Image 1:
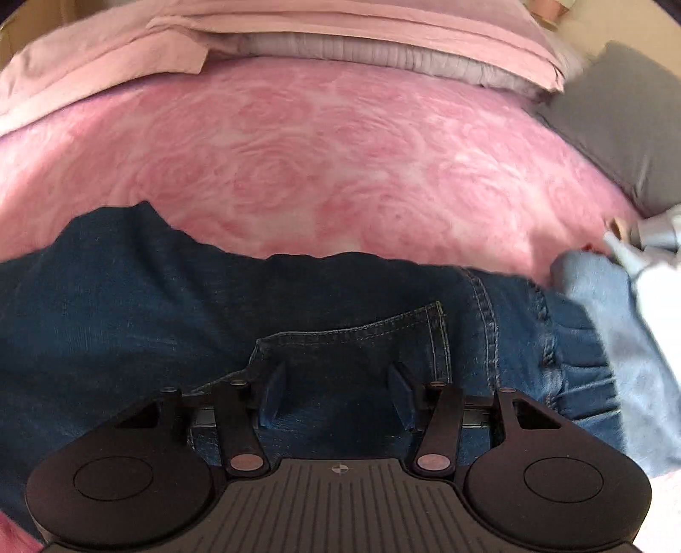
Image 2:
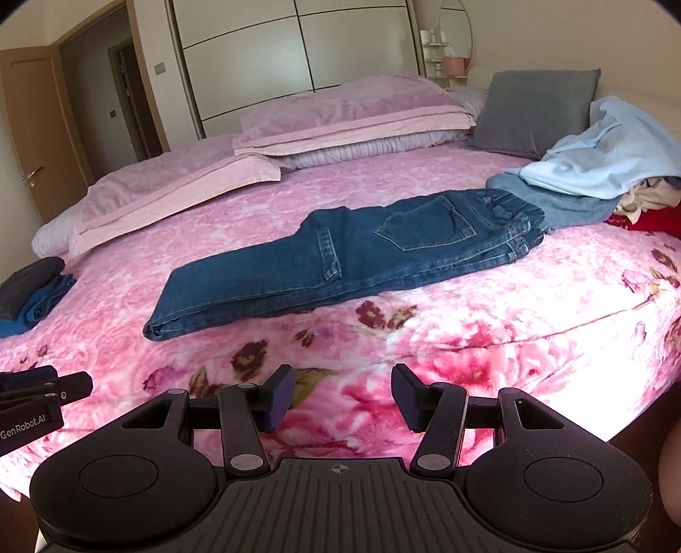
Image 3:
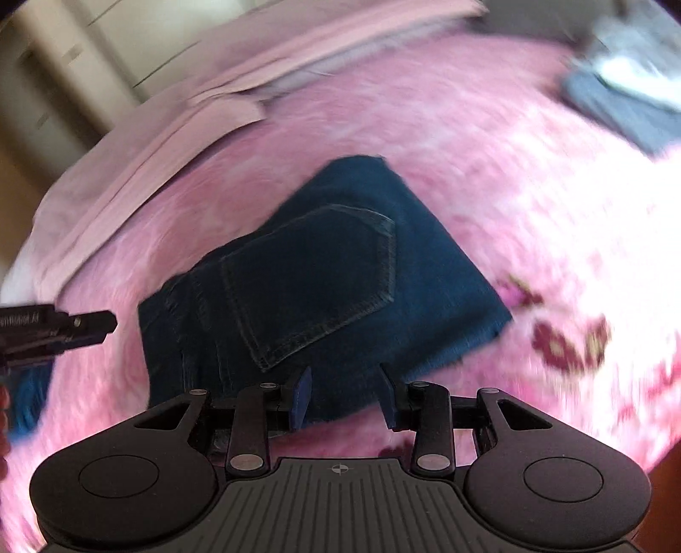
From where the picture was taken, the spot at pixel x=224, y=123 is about 547 millimetres away.
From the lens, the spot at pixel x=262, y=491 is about 49 millimetres away.
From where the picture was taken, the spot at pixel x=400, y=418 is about 91 millimetres away.
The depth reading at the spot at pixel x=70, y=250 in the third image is 535 millimetres.
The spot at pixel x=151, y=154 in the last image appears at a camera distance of 538 millimetres.
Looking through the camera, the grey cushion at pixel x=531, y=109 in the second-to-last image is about 666 millimetres away.
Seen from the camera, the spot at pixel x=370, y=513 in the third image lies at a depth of 44 millimetres.
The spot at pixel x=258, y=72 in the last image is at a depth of 525 millimetres.
